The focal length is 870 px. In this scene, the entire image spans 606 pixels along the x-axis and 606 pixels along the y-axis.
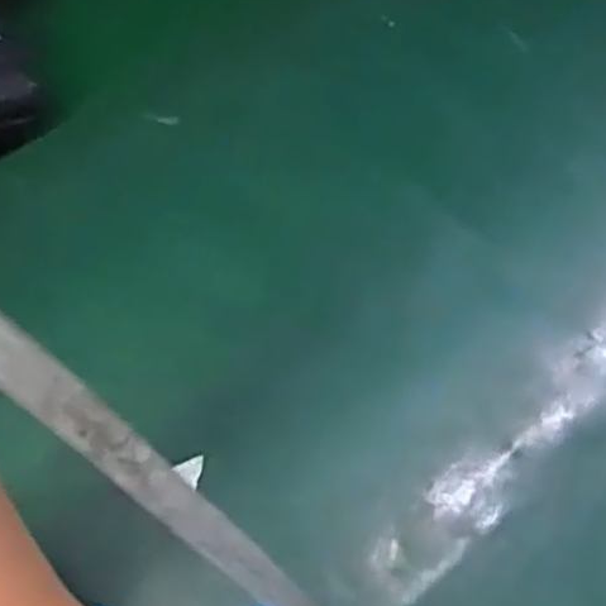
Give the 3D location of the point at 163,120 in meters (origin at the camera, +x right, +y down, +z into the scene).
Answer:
(-0.084, -0.112, 0.510)

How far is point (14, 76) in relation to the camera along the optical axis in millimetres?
479

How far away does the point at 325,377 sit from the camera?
1.441 feet

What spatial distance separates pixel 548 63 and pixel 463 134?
81 millimetres

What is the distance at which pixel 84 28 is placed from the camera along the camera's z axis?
1.732ft

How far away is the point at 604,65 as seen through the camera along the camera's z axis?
550 millimetres

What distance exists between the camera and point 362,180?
509 millimetres

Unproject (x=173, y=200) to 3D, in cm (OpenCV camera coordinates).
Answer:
(-7.4, -6.1, 49.2)

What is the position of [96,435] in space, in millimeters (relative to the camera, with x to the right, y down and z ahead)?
(-35, 21, 150)

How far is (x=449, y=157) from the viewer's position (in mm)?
516

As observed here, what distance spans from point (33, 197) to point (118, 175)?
0.049 m

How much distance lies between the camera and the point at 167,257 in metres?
0.471

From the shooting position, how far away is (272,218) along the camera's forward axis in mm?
490

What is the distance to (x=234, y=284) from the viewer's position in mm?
464
